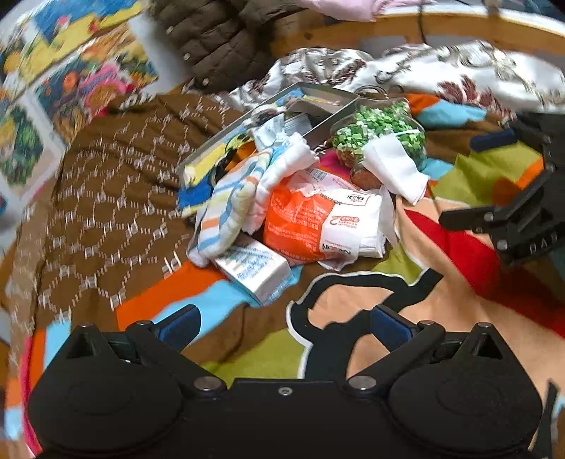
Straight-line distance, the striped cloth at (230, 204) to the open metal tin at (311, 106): 9.3 inches.
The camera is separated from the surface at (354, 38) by 20.0 inches.
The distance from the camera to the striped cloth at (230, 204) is 11.1 inches.
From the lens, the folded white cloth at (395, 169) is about 11.3 inches away.
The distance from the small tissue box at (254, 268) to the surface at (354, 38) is 24.7 inches.
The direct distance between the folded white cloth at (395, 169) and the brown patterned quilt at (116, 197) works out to 21.9 inches.
